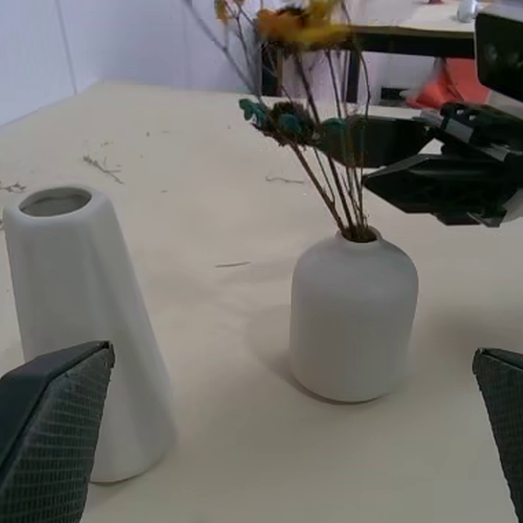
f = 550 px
The width across the round vase located at x=354, y=288 works out to 0.07 metres.
Measured from the camera, the round vase located at x=354, y=288 is 0.28 metres away.
